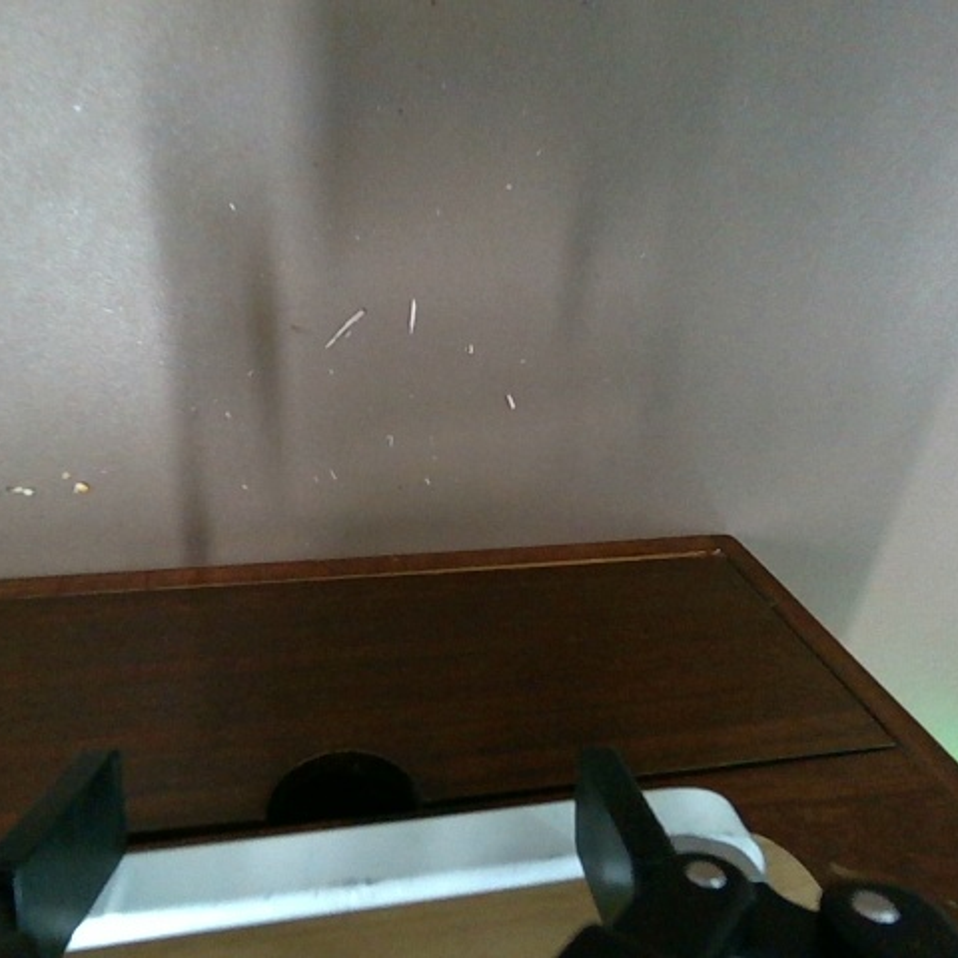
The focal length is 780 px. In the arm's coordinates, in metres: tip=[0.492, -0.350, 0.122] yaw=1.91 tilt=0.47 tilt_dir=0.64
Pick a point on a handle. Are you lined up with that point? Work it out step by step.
Handle: at (412, 869)
Going straight down, the gripper lands at: (348, 780)
Error right in the picture ≈ 0.010 m
Error up in the picture ≈ -0.001 m
Picture right, in the arm's axes = (cos(yaw), sin(yaw)) = (cos(1.91), sin(1.91)) = (-0.333, 0.943)
Picture up, in the arm's axes = (-sin(yaw), cos(yaw)) = (-0.943, -0.333)
Move = error right × picture right + error up × picture up = 0.010 × (-0.333, 0.943) + (-0.001) × (-0.943, -0.333) = (-0.002, 0.010) m
Target = tip + move = (0.492, -0.350) + (-0.002, 0.010) = (0.490, -0.340) m
Length of the move = √((-0.002)² + 0.010²) = 0.010 m
Lined up (within 0.02 m)? 0.010 < 0.02, so yes
